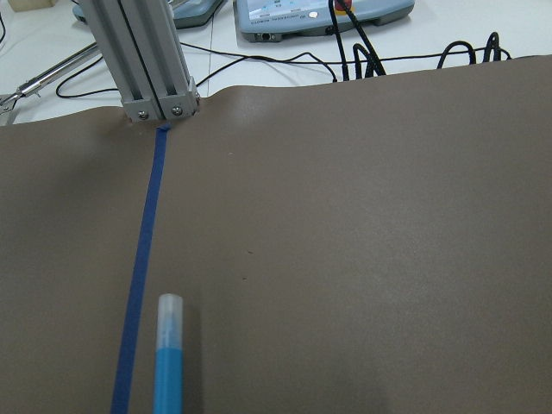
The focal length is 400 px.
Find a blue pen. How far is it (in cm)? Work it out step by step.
Pixel: (167, 394)
Edge pixels: (156, 353), (182, 354)
Span in pixels = sqrt((182 - 156)^2 + (354 - 353)^2) = 26 px
Actual span: about 1.5 cm
Depth = focal length * actual span / span in pixels = 400 * 1.5 / 26 = 23.1 cm
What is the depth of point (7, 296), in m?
0.281
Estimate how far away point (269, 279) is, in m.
0.267
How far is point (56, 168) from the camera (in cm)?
36.5
